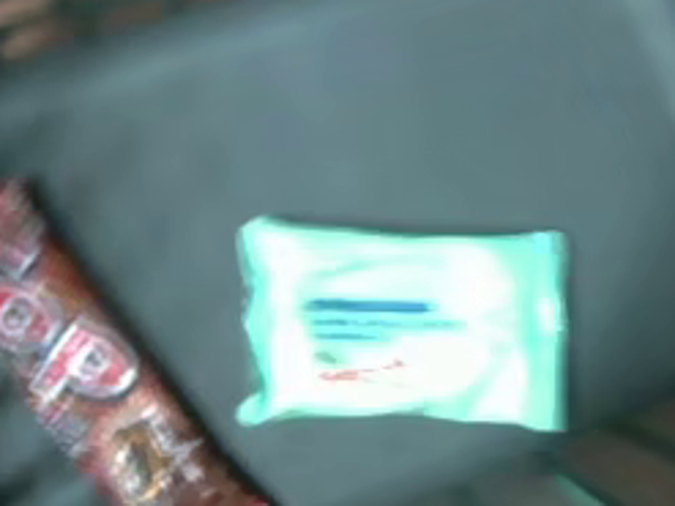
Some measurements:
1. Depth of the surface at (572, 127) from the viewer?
15.9 inches
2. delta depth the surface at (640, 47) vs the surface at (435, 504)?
2.4 inches
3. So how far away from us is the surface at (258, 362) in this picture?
15.2 inches
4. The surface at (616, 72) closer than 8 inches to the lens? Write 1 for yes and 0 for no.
0
